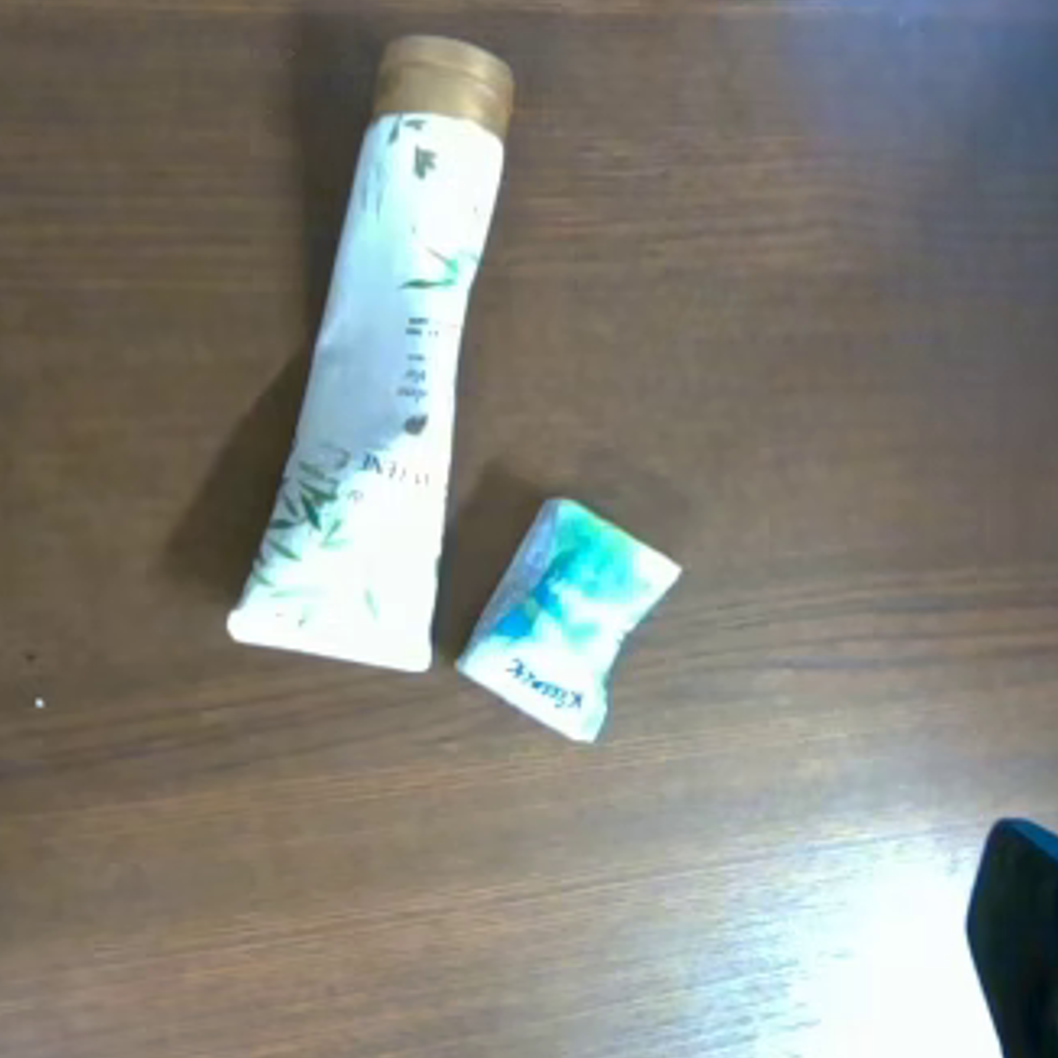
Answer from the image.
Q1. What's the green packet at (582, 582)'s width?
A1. Around 4.7 cm

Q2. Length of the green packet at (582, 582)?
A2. Around 7.1 cm

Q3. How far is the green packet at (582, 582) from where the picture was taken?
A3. Around 36.5 cm

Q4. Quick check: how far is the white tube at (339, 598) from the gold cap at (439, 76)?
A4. Around 17.7 cm

